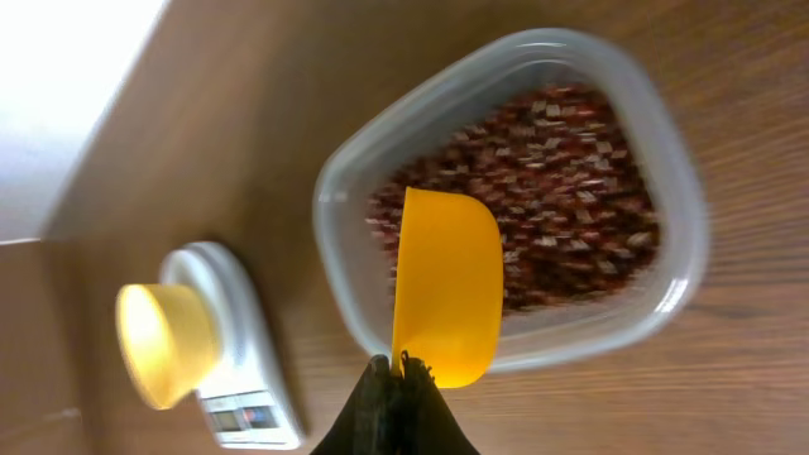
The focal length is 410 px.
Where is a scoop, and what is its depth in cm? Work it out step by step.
Position in the image: (448, 314)
Edge pixels: (443, 387), (455, 195)
Size in the image = √((455 − 443)² + (387 − 195)²) = 192 px
Real size ≈ 5.6 cm
Distance = focal length × real size / size in the image = 410 × 5.6 / 192 = 12.0 cm
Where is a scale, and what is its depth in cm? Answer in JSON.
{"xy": [243, 397], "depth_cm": 40.5}
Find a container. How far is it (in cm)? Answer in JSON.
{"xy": [544, 56], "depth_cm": 14.0}
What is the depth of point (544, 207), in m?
0.179
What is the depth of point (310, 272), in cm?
34.8
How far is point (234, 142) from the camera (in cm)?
39.7
